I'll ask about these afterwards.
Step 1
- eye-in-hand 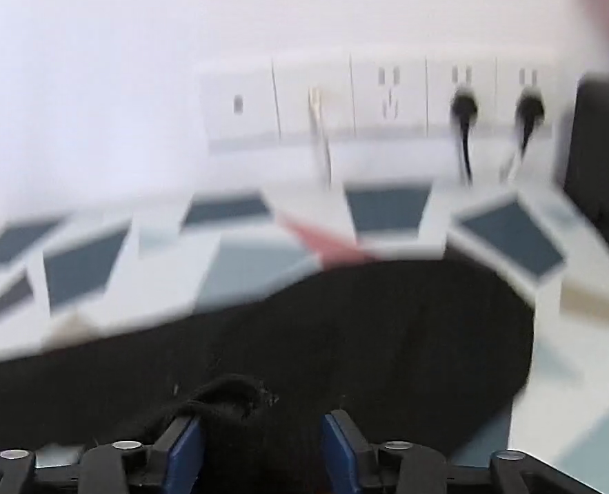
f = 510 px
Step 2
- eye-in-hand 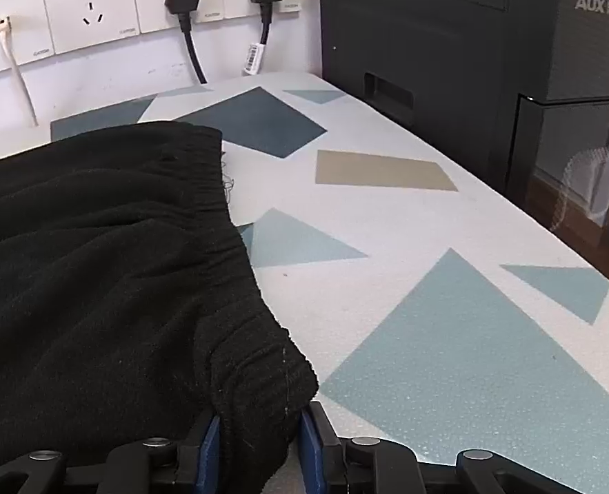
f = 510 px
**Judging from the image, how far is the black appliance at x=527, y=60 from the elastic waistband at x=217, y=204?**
approx 20.4 cm

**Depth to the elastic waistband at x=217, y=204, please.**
The elastic waistband at x=217, y=204 sits about 24.2 cm away.

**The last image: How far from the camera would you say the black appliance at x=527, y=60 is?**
27.9 cm from the camera.

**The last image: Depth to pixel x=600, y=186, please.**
Approximately 35.4 cm.

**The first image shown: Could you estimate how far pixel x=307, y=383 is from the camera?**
Depth: 33.9 cm.

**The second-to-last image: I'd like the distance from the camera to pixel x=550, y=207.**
Roughly 54.5 cm from the viewpoint.

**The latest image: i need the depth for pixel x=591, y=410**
Roughly 16.8 cm from the viewpoint.

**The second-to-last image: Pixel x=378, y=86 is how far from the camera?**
It's 56.1 cm away.

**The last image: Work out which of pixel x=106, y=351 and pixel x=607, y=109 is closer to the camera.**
It looks like pixel x=106, y=351 is nearer.

